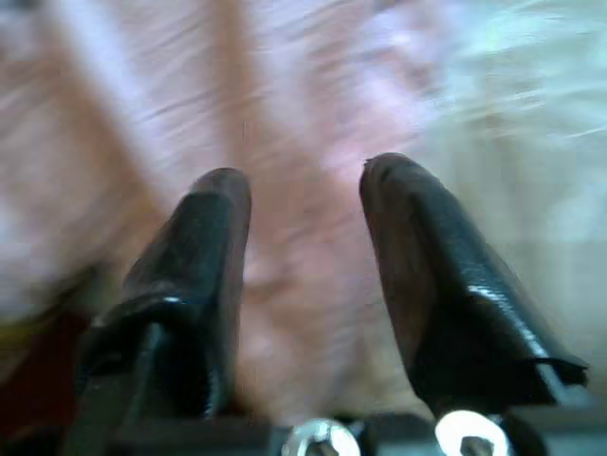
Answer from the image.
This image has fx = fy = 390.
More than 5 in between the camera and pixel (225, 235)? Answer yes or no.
No.
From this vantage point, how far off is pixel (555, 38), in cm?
16.4 cm.
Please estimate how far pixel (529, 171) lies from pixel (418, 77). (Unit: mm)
56 mm.
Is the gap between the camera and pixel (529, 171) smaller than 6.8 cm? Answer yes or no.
No.
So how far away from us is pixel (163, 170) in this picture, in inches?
5.5 in.
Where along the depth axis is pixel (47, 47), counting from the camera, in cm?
14.9 cm.
